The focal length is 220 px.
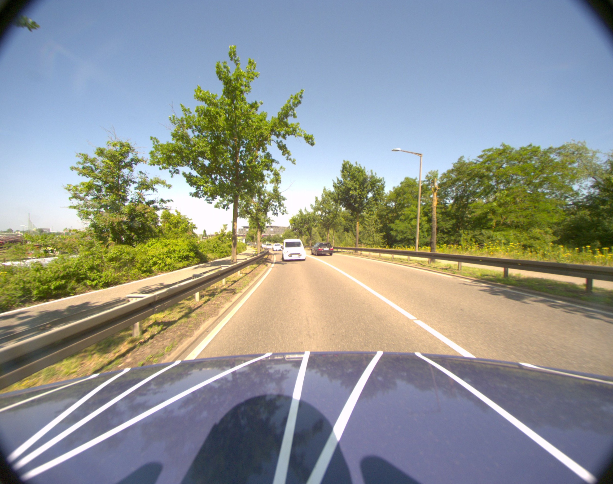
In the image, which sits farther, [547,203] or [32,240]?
[547,203]

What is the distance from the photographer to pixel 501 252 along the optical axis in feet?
47.2

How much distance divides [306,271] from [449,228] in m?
22.7

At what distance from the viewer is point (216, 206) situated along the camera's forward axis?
1976 cm

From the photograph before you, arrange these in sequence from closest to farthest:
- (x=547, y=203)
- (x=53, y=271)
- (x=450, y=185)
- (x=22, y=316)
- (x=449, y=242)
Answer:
1. (x=22, y=316)
2. (x=53, y=271)
3. (x=547, y=203)
4. (x=449, y=242)
5. (x=450, y=185)

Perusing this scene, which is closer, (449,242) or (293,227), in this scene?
(449,242)

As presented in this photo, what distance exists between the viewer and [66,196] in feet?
32.5

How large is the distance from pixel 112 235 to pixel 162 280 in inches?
165

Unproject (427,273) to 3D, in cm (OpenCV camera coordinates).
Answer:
(544, 132, 977)

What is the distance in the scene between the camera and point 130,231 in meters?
11.5

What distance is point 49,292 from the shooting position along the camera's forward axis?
205 inches

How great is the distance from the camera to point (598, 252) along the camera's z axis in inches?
530

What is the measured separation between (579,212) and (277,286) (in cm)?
2946

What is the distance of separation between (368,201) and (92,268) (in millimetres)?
21902

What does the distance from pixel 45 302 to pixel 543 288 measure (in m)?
13.2

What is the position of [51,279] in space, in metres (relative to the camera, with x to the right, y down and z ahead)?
(-6.46, 0.89, 5.43)

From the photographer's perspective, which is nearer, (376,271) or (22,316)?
(22,316)

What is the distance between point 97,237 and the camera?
10.2 meters

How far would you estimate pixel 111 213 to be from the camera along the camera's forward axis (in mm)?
10514

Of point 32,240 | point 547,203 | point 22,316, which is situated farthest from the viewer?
point 547,203

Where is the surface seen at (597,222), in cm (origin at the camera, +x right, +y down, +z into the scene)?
(2316, -174, 1721)

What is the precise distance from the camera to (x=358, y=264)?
14337 mm

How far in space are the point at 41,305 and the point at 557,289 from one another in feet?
44.4
